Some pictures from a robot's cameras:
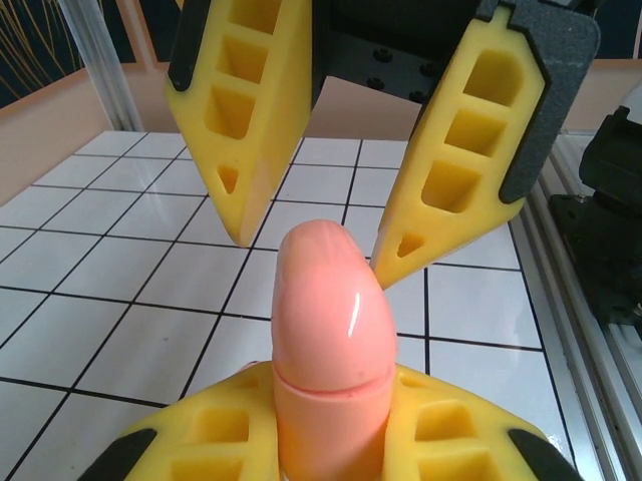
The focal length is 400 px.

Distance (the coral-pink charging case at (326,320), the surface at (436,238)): 0.04 metres
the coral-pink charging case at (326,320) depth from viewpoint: 0.06 metres
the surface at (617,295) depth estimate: 0.37 metres
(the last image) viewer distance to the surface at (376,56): 0.13 metres
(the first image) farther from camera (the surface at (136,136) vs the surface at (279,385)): the surface at (136,136)
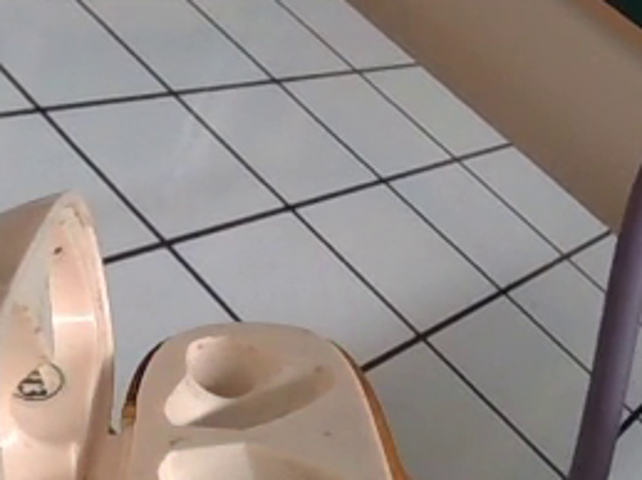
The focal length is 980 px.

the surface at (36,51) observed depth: 0.53 metres
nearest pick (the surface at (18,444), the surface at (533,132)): the surface at (18,444)
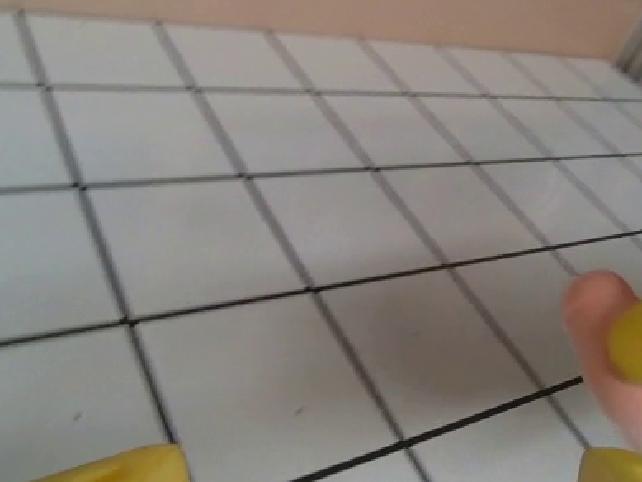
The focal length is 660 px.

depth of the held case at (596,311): 0.17 metres
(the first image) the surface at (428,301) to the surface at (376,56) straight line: 0.30 metres
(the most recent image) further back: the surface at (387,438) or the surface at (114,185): the surface at (114,185)
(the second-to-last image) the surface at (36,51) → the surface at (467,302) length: 0.27 metres
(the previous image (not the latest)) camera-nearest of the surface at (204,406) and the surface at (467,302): the surface at (204,406)
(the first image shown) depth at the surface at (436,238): 0.09 metres
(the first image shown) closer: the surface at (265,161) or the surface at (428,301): the surface at (265,161)
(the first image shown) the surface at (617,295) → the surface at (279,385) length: 0.42 metres
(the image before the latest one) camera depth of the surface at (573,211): 0.73 metres
